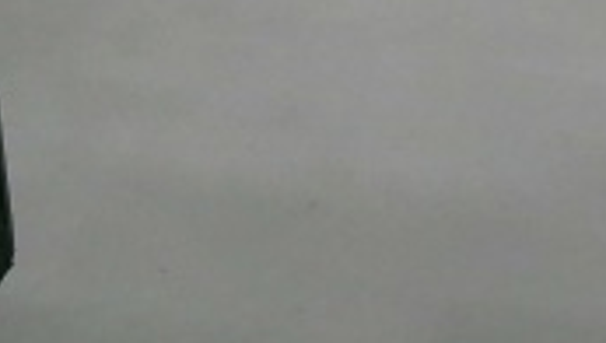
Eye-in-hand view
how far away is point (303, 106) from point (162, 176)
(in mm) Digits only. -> 29
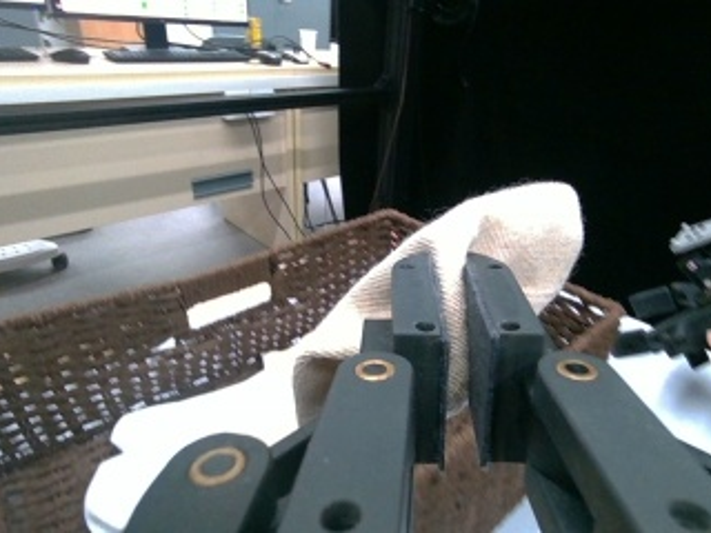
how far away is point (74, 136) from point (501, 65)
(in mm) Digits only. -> 1208
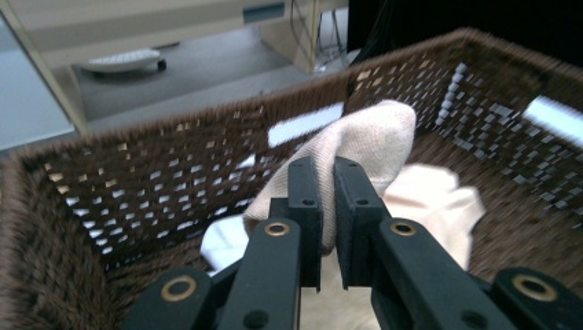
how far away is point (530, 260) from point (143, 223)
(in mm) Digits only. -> 312
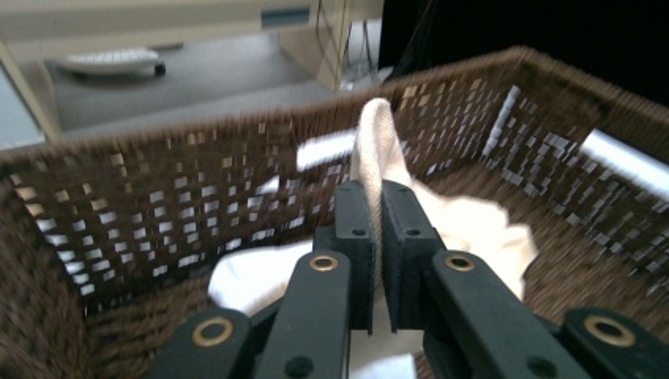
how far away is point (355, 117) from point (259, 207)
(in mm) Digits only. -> 91
